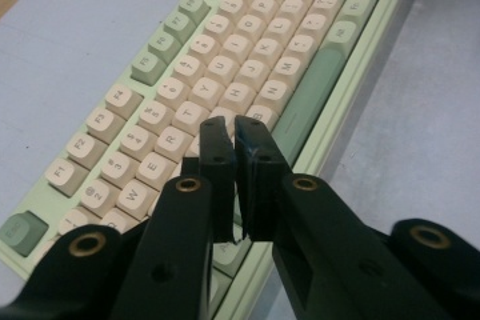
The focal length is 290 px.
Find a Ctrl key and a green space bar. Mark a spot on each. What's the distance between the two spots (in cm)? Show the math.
Ctrl key: at (23, 230), depth ≈ 15.3 cm
Green space bar: at (310, 96), depth ≈ 16.0 cm
Difference across the image ≈ 17.1 cm
Depth difference = 16.0 - 15.3 = 0.7 cm
Distance = √(difference across the image² + depth difference²) = √(17.1² + 0.7²) = 17.1 cm
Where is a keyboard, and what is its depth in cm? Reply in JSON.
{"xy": [264, 59], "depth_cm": 17.8}
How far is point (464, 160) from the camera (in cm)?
15.4
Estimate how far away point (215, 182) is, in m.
0.08
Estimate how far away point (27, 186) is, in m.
0.21
